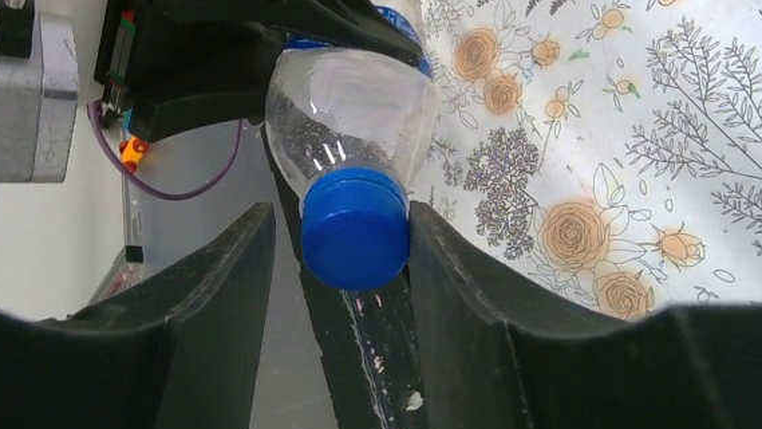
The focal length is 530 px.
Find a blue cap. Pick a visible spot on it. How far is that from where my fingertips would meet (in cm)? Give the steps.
Where the fingertips would meet: at (341, 211), depth ~ 14.9 cm
Blue cap: at (355, 237), depth ~ 13.9 cm
Forward = object depth - fingertip depth = 13.9 - 14.9 = -1.0 cm
Right of the fingertips ~ 0.4 cm
Down from the fingertips ~ 0.6 cm
Distance = sqrt(forward**2 + right**2 + down**2) = sqrt((-1.0)**2 + 0.4**2 + 0.6**2) = 1.2 cm
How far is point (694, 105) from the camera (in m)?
0.263
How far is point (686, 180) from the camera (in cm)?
26.0
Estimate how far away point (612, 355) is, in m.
0.039
